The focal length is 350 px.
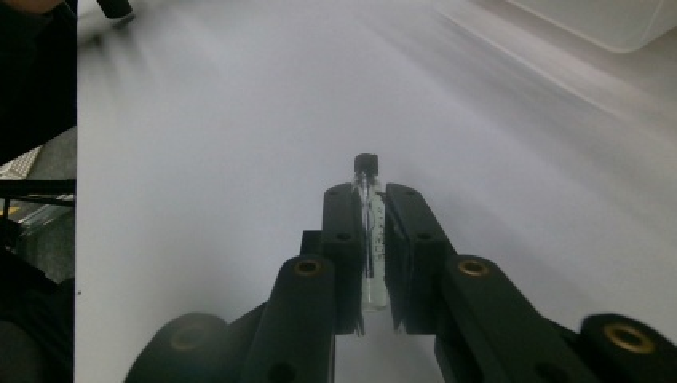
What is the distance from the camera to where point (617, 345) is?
0.05m

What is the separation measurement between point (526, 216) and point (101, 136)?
0.26 metres

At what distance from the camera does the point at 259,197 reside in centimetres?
17.2

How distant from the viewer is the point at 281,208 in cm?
16.4

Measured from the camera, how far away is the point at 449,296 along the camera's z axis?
0.07 metres

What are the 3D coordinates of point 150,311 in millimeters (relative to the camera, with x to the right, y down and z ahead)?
(-83, 54, 154)

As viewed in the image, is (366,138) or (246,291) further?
(366,138)

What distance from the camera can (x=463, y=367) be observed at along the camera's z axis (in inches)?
2.45

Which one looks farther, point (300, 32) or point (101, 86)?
point (101, 86)

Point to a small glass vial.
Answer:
[368, 232]

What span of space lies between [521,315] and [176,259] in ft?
0.50

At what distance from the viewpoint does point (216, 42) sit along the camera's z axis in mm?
263

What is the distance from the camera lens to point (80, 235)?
0.625 ft

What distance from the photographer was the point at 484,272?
67 mm

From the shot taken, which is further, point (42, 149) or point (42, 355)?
point (42, 149)

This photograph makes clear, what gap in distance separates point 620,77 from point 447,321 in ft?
0.50

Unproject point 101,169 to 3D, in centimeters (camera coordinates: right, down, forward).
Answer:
(-14.9, -1.3, 21.7)

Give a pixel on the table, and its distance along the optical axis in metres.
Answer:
(200,158), 0.198 metres

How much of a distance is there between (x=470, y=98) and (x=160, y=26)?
277 mm
